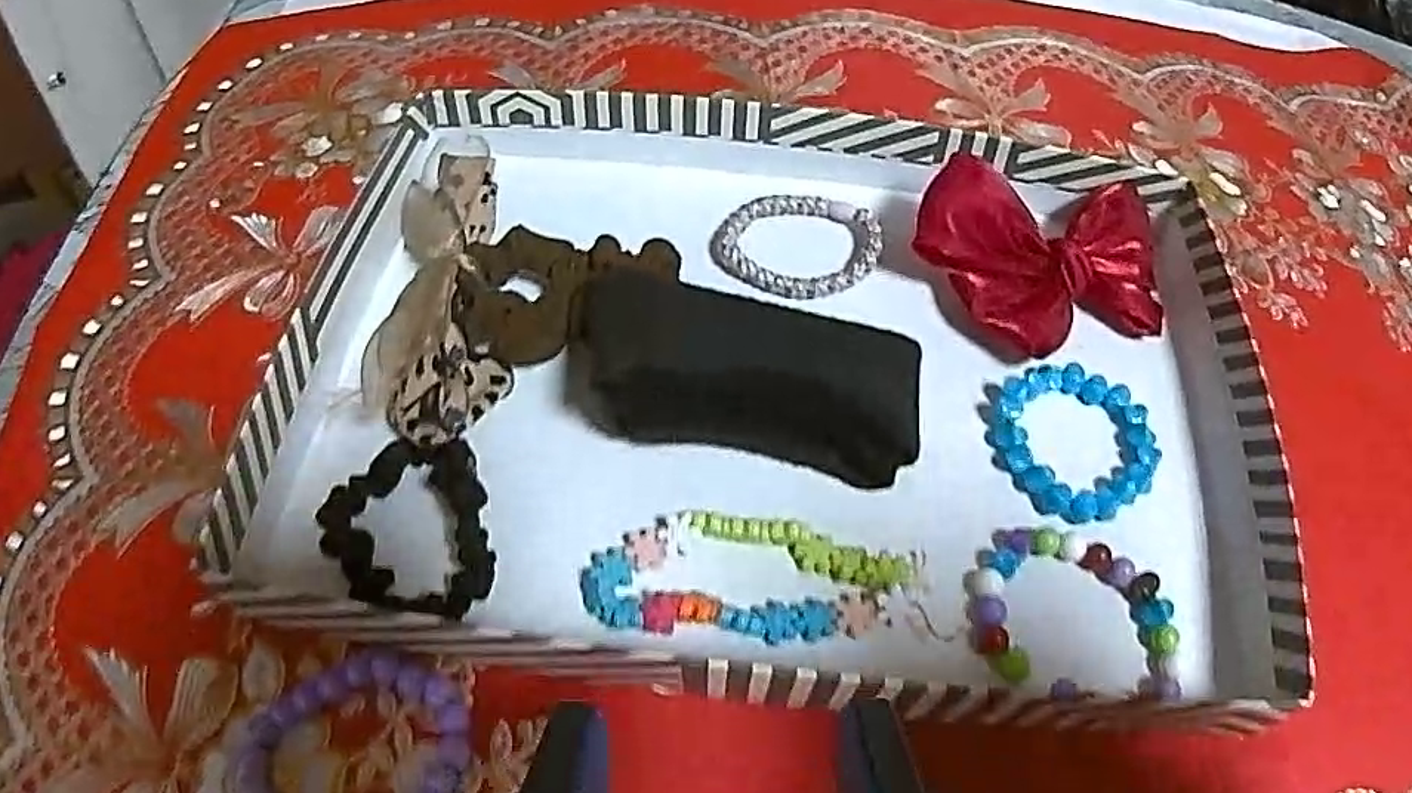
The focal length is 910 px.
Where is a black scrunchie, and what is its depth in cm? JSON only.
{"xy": [449, 465], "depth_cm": 27.4}
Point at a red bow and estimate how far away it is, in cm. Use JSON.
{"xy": [1017, 284], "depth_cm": 31.7}
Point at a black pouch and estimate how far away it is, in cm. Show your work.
Position in the image: (663, 358)
Edges: (573, 343), (918, 414)
Apparent size = √((918 - 573)² + (414 - 343)²) = 352 px
Physical size ≈ 11.1 cm
Distance = focal length × physical size / apparent size = 910 × 11.1 / 352 = 28.7 cm
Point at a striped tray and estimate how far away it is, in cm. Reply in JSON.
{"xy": [1239, 457], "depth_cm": 28.2}
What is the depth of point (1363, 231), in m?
0.385
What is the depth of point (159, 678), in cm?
24.9
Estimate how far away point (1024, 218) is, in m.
0.318
